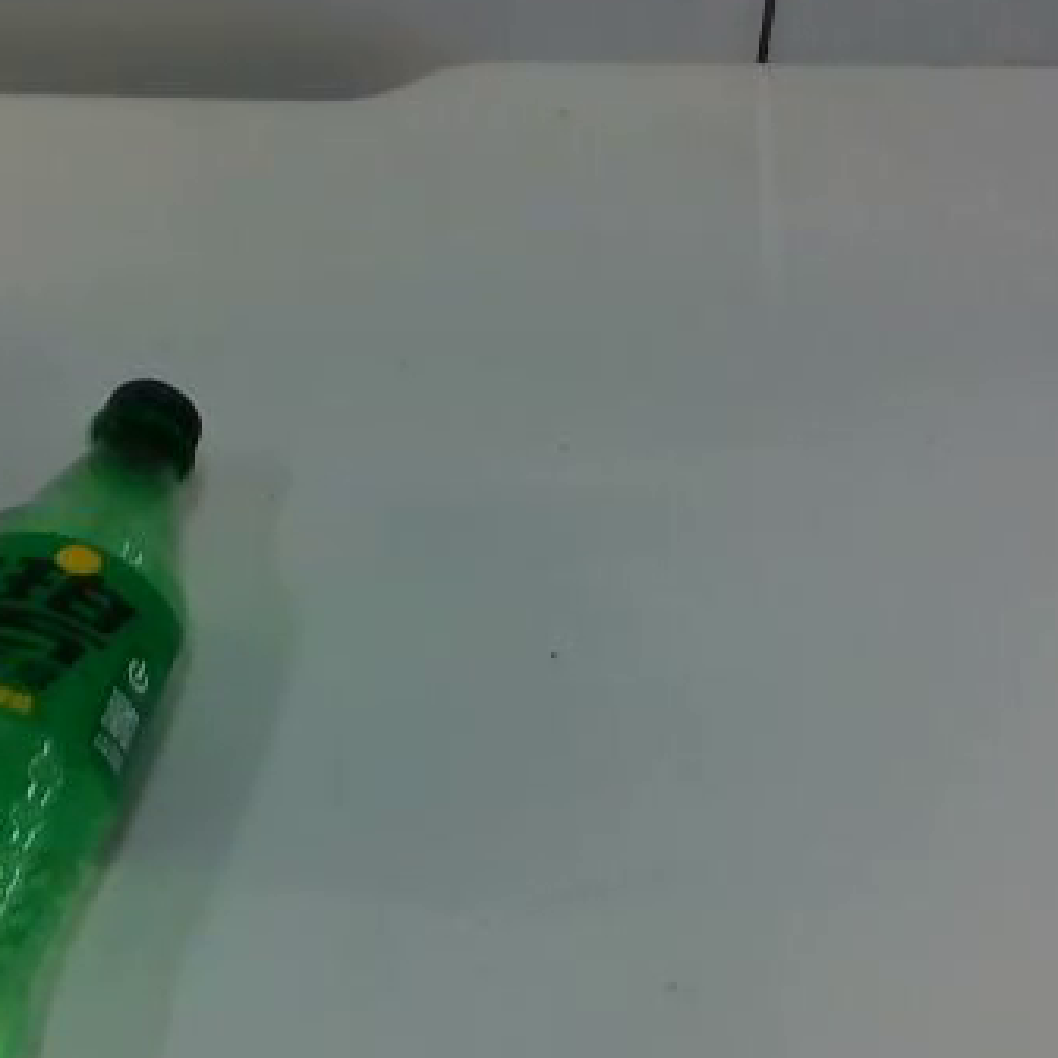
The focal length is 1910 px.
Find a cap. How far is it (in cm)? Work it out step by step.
Pixel: (146, 417)
Edge pixels: (108, 402), (195, 440)
Size in the image = √((195 − 108)² + (440 − 402)²) = 95 px
Physical size ≈ 2.7 cm
Depth = focal length × physical size ÷ size in the image = 1910 × 2.7 ÷ 95 = 54.3 cm
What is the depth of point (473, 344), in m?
0.622
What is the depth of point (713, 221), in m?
0.661
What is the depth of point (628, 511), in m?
0.567
